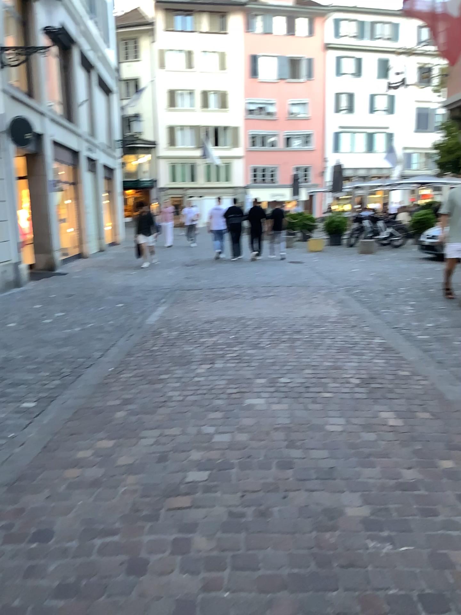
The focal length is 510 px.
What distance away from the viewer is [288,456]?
267 cm

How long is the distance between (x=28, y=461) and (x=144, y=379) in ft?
4.41

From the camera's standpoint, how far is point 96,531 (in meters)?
2.10

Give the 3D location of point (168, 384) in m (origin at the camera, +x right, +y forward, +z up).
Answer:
(-0.47, 3.89, -0.64)

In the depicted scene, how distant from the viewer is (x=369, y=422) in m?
3.07

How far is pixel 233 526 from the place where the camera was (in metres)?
2.08

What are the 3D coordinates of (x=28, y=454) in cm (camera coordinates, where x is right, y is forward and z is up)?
(-113, 288, -86)

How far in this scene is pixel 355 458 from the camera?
103 inches

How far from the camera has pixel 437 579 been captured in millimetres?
1771

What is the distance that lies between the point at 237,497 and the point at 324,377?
5.85 ft

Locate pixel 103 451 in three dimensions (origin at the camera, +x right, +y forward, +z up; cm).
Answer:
(-70, 284, -84)

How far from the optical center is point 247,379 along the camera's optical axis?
12.8 feet

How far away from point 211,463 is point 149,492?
14.9 inches

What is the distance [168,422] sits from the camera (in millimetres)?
3168

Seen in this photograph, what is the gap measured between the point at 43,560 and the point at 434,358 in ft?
11.5

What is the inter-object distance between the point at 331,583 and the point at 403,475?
0.88 meters

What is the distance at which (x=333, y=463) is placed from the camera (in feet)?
8.44
